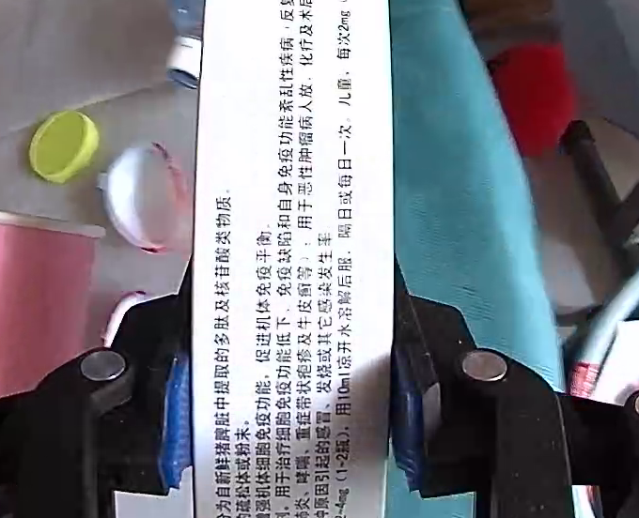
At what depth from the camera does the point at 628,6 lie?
1.149 ft

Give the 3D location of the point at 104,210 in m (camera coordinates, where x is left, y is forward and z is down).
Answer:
(0.140, 0.360, -0.028)

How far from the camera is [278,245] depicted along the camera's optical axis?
0.293 ft

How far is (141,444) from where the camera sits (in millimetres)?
73

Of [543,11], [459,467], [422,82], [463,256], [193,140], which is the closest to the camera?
[459,467]

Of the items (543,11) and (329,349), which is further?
(543,11)

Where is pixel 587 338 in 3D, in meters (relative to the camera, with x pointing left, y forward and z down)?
(-0.150, 0.303, 0.052)

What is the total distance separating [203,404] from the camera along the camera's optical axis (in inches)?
3.52

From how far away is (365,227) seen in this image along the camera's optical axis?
0.299ft

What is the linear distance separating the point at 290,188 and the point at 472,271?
20.5 cm

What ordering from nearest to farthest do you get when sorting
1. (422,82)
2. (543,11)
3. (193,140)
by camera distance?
(422,82) < (193,140) < (543,11)

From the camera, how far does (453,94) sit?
30.6cm

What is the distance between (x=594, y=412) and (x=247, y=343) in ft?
0.177

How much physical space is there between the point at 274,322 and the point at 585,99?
565 millimetres

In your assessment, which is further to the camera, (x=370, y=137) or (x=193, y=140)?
(x=193, y=140)

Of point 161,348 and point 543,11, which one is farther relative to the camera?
point 543,11

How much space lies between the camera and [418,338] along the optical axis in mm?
90

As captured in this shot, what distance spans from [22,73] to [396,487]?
0.434 meters

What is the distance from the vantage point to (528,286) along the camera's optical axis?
0.885 ft

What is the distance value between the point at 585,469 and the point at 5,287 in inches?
5.90

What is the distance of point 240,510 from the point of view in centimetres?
9.1

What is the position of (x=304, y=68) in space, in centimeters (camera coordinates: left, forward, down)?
(0.2, 8.9, -3.0)
